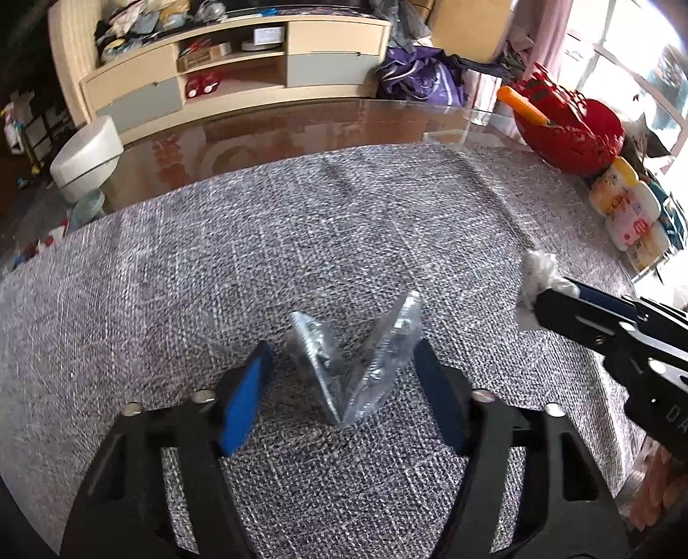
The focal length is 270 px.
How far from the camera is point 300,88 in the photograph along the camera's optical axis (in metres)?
1.028

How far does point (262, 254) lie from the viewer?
5.90 inches

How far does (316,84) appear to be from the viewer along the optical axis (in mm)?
1031

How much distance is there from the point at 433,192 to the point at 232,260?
0.157 metres

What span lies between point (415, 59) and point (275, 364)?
158.3 cm

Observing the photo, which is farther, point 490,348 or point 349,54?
point 349,54

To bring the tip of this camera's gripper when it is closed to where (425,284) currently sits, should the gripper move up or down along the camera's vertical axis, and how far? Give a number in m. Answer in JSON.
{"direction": "up", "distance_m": 0.031}

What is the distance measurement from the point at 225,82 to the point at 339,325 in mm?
1444

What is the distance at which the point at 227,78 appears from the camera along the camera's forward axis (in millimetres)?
987

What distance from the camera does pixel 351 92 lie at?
44.23 inches

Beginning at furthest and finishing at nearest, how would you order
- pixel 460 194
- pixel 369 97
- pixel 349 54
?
pixel 369 97
pixel 349 54
pixel 460 194

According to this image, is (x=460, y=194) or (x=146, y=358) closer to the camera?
(x=146, y=358)

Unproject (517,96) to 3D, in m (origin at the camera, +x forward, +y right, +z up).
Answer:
(0.214, 0.210, 0.220)

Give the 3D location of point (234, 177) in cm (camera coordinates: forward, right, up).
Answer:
(18.0, -8.4, 7.6)

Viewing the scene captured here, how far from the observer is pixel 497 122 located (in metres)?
0.328

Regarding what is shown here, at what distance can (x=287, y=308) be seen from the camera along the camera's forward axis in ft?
0.442

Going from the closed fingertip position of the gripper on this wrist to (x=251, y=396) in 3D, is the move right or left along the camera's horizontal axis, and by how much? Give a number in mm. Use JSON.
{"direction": "left", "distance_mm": 33}

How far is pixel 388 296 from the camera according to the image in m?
0.145

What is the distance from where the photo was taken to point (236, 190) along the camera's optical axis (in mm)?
173

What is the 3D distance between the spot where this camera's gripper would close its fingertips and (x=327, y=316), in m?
0.018

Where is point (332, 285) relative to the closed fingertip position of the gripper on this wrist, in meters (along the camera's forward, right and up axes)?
(0.014, -0.006, 0.030)

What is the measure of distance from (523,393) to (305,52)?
1345mm

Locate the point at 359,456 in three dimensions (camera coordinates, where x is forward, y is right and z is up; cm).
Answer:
(10.1, 0.7, -8.2)

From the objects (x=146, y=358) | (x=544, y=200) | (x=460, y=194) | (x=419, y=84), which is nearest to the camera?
(x=146, y=358)

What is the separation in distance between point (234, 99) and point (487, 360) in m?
1.339

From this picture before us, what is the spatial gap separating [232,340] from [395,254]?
105mm

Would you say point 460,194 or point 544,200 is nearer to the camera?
point 460,194
